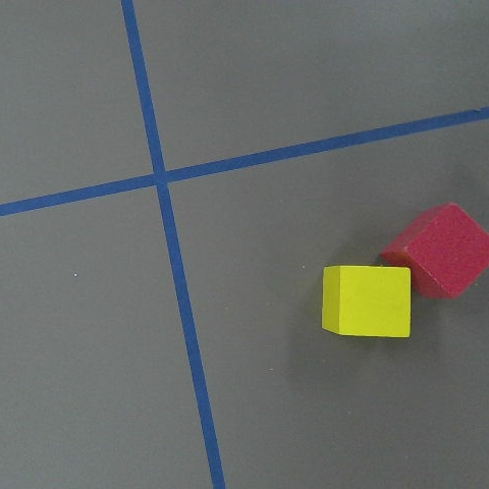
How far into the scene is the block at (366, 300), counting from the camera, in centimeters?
33.3 cm
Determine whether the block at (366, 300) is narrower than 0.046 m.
no
